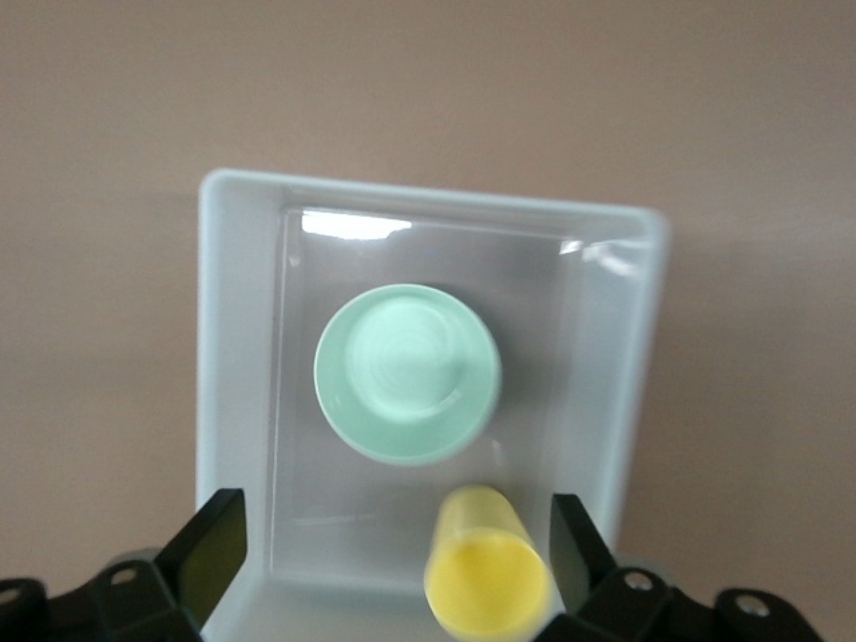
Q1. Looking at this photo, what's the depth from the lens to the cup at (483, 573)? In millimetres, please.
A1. about 352 mm

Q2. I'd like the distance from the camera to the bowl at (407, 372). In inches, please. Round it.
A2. about 15 in

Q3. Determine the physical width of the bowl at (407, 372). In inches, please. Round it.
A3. about 5 in

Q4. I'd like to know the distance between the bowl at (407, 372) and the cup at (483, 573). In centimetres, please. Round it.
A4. about 15 cm

